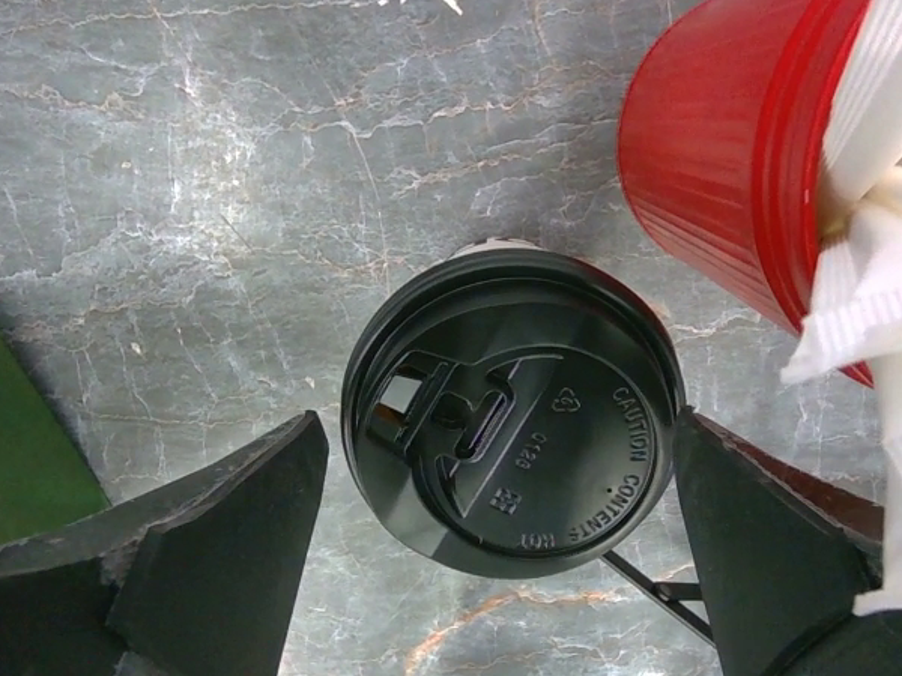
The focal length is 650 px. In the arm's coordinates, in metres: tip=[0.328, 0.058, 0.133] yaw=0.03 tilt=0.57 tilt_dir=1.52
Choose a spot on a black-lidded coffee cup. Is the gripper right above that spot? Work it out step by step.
Black-lidded coffee cup: at (514, 400)
Going straight down, the gripper lands at: (497, 416)
Offset right in the image ~ 0.004 m
Offset up in the image ~ 0.004 m
Image right, in the arm's axes = (cos(yaw), sin(yaw)) = (cos(0.03), sin(0.03)) = (1.000, 0.030)
Image up, in the arm's axes = (-sin(yaw), cos(yaw)) = (-0.030, 1.000)
Move = offset right * image right + offset up * image up = 0.004 * (1.000, 0.030) + 0.004 * (-0.030, 1.000) = (0.004, 0.004) m
New position = tip + move = (0.328, 0.058) + (0.004, 0.004) = (0.332, 0.062) m
Distance to move = sqrt(0.004**2 + 0.004**2) = 0.006 m
Lined up (within 0.02 m)? 0.006 < 0.02, so yes
